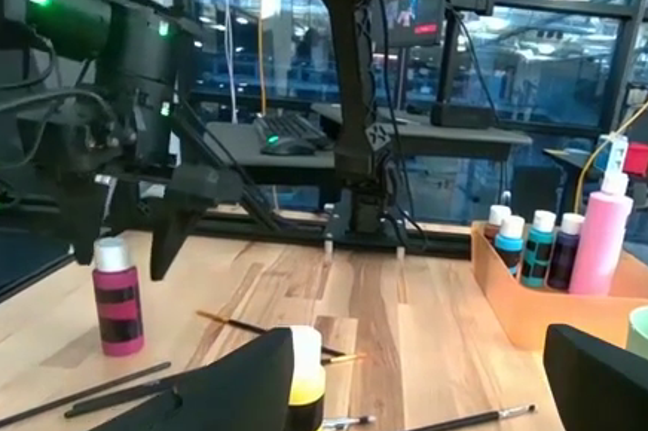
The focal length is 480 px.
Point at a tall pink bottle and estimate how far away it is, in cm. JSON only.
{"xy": [608, 202], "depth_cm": 57.3}
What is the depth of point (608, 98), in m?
3.471
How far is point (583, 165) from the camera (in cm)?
229.5
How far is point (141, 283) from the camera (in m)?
0.556
